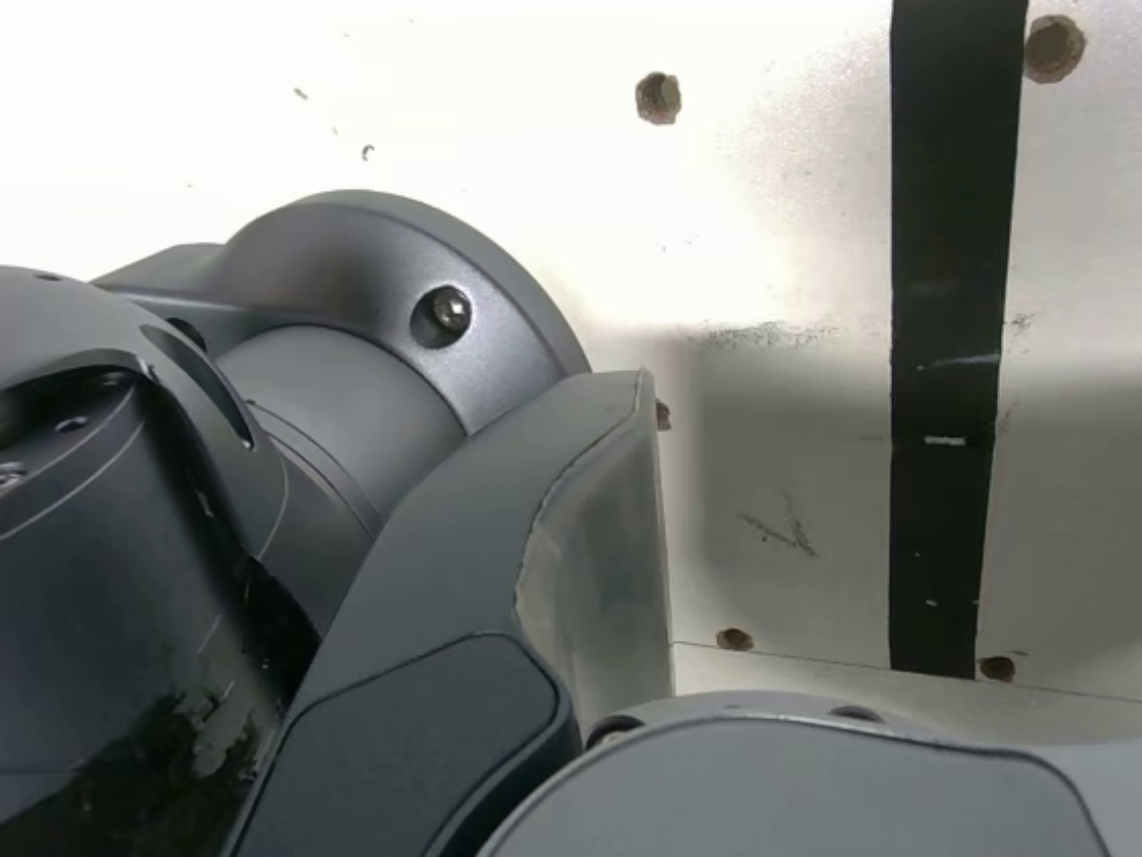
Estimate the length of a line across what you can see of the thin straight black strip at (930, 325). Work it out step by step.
Physical size ≈ 2.0 cm
Edges: (892, 322), (1002, 331)
Size in the image = √((1002 - 892)² + (331 - 322)²) = 110 px
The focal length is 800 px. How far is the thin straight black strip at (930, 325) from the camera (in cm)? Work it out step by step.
Depth = focal length × physical size / size in the image = 800 × 2.0 / 110 = 14.5 cm
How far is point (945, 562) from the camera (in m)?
0.18
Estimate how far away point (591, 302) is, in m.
0.17
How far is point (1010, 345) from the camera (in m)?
0.15
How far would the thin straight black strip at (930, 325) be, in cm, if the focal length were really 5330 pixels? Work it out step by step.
Depth = focal length × physical size / size in the image = 5330 × 2.0 / 110 = 96.9 cm
